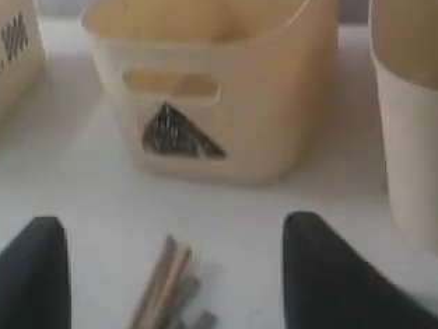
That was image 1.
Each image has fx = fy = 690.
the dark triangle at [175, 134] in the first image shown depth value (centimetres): 55
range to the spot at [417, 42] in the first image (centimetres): 62
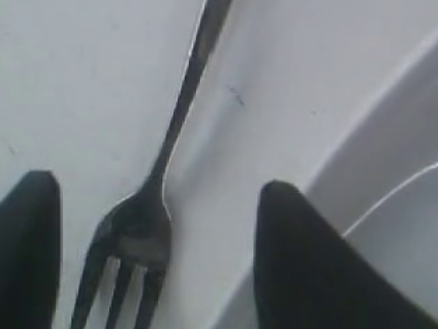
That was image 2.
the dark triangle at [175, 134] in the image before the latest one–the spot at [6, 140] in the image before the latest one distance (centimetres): 20
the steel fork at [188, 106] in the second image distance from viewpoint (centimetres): 19
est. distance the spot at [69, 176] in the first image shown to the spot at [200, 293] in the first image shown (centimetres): 18
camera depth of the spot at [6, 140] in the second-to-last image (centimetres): 65
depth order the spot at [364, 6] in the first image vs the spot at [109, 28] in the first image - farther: spot at [364, 6] in the first image
